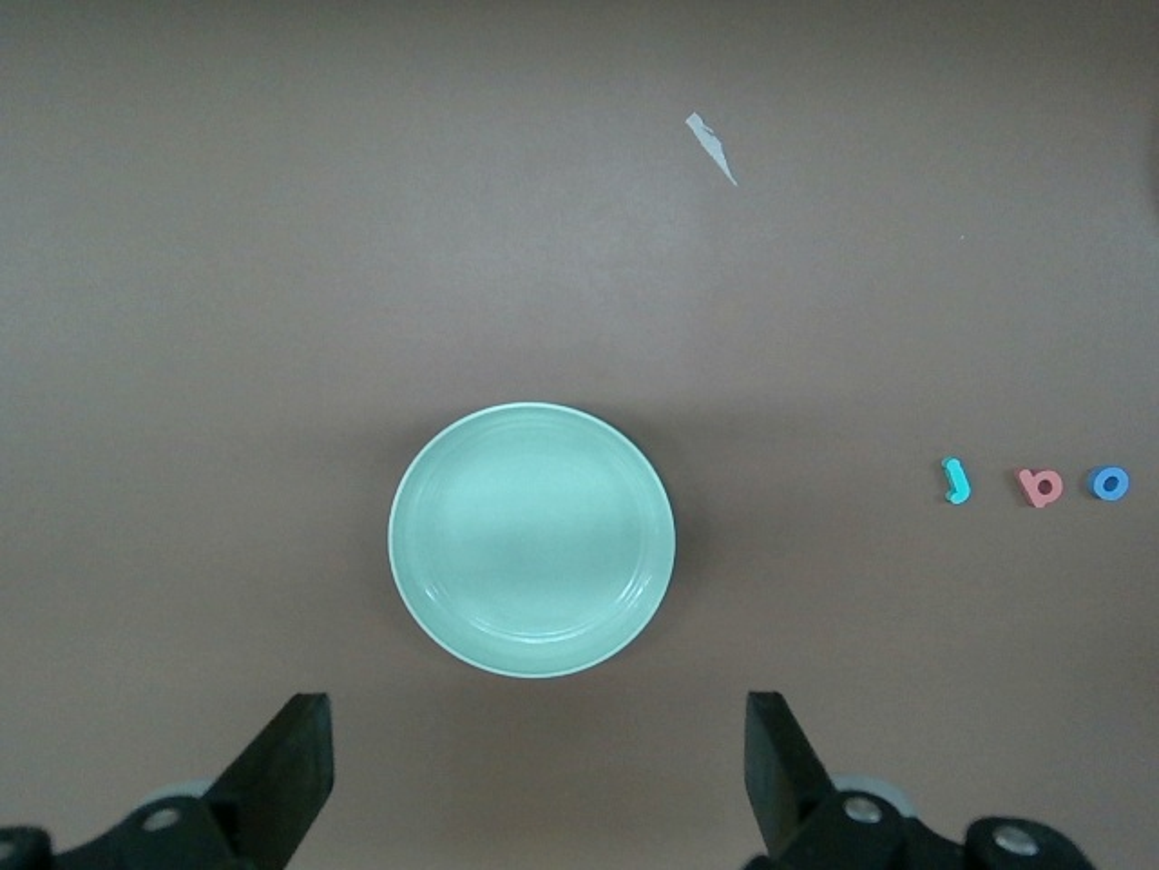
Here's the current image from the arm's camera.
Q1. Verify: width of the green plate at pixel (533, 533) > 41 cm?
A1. nope

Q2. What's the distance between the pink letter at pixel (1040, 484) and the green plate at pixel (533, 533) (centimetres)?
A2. 36.8 cm

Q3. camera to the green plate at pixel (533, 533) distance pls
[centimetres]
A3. 50.5 cm

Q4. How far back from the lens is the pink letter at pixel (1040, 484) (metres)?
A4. 0.503 m

